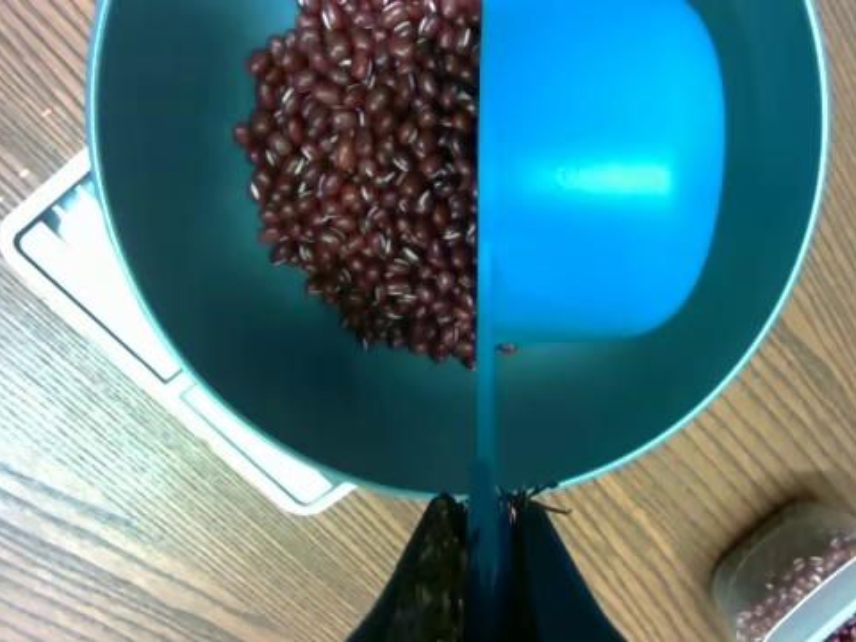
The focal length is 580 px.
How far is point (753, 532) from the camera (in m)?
0.306
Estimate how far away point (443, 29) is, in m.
0.163
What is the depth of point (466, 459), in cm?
16.1
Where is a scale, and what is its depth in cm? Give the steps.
Location: (54, 241)
Opposite edges: (34, 190), (290, 513)
Size in the image = sqrt((290 - 34)**2 + (513 - 190)**2) = 412 px
Real size ~ 14.7 cm
Distance = focal length * real size / size in the image = 580 * 14.7 / 412 = 20.7 cm
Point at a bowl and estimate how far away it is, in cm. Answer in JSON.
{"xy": [368, 409], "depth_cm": 16.8}
